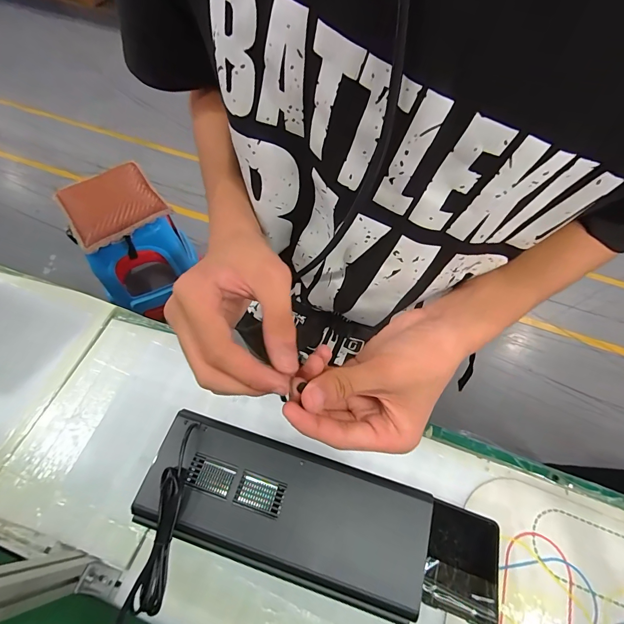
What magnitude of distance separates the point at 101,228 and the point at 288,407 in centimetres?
114.9

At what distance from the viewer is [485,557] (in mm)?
543

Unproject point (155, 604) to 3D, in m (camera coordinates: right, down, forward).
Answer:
(-0.169, 0.314, 0.381)

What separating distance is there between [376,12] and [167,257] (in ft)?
4.31

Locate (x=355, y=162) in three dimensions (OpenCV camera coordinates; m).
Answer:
(0.027, -0.092, 0.219)

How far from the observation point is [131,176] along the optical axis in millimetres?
1220

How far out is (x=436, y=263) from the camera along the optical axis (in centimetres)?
25.6

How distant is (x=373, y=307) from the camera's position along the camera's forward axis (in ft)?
0.99

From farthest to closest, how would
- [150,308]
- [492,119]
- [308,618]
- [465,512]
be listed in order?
[150,308] > [465,512] > [308,618] > [492,119]

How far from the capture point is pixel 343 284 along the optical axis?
0.964 ft

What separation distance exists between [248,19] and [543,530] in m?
0.79

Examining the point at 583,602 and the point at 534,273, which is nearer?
the point at 534,273

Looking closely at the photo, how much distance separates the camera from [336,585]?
1.314 feet

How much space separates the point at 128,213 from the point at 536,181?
1.22 metres

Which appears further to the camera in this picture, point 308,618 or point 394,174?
point 308,618

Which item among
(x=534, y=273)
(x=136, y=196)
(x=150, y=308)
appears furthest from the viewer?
(x=150, y=308)

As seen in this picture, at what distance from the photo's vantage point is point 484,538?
56.1 cm

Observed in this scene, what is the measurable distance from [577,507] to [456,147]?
721 millimetres

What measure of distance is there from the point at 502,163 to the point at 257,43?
0.16 metres

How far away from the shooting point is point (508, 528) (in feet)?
1.97

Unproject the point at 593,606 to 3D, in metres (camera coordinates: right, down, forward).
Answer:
(0.434, 0.454, 0.547)

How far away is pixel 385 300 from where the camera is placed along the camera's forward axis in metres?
0.29

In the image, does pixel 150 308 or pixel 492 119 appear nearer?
pixel 492 119
